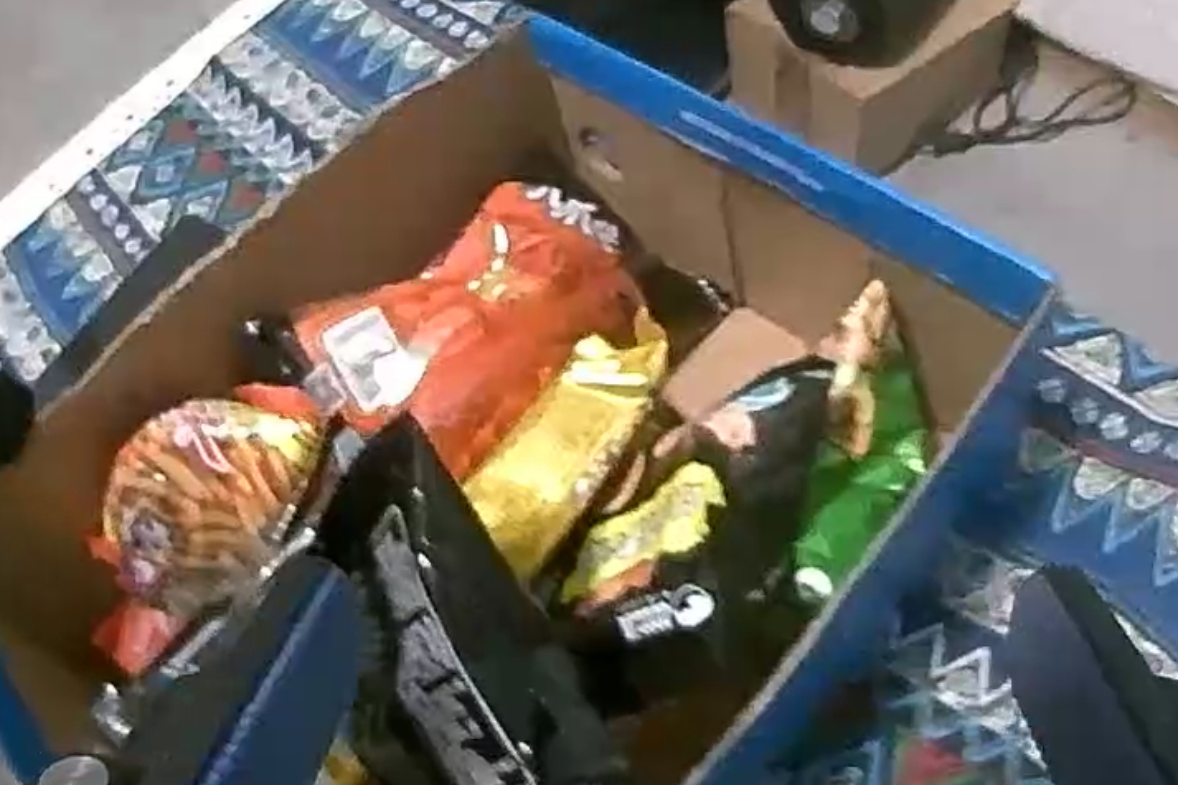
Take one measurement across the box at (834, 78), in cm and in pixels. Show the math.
Actual size ≈ 25.5 cm
Edge pixels: (732, 85), (998, 67)
Size in pixels = √((998 − 732)² + (85 − 67)²) = 267 px
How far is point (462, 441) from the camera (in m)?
0.33
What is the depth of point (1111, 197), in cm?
87.2
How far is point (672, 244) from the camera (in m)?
0.41
